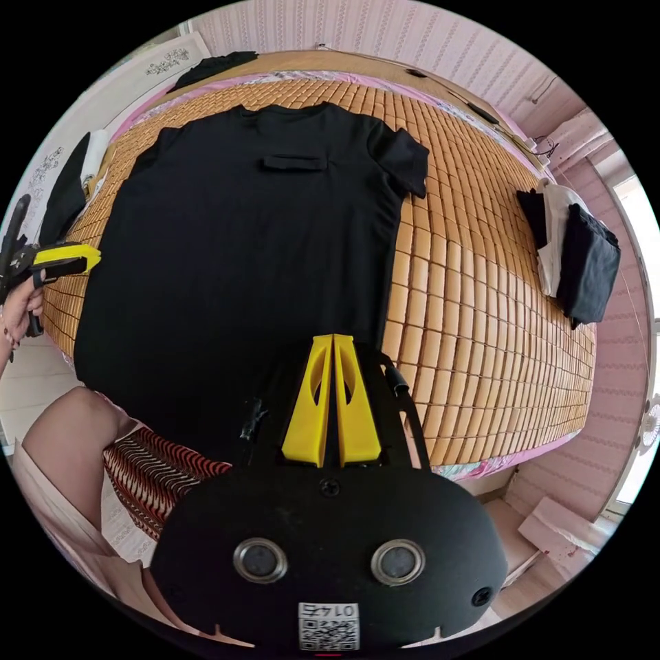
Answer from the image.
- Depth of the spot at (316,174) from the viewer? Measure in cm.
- 25.1 centimeters
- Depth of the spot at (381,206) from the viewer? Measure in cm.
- 24.8 centimeters
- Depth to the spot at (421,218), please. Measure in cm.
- 26.8 centimeters
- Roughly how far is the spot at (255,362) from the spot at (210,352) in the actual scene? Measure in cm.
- 6.7 centimeters
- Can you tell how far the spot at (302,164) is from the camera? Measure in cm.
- 24.6 centimeters
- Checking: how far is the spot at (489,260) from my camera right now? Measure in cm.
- 27.6 centimeters
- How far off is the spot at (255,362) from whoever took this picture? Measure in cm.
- 22.9 centimeters
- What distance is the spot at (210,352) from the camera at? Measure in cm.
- 22.6 centimeters
